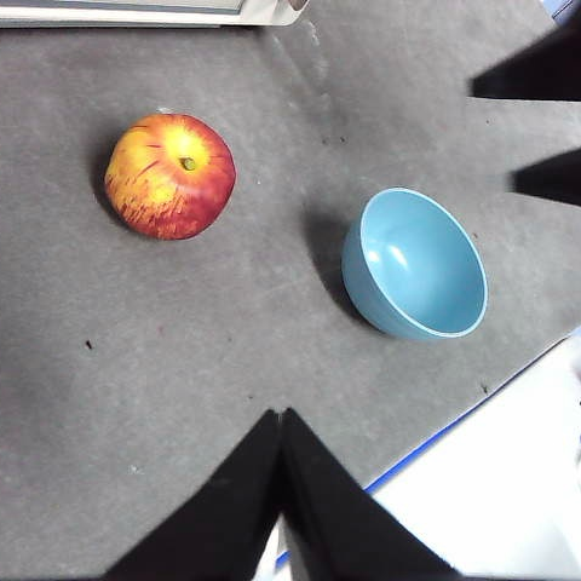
Where should a robot be, left or right of the apple, to pull it away from the side edge of the picture it's nearest?
A: left
B: right
B
Is the gripper's left side, from the camera's view, the side facing the apple?
A: yes
B: no
A
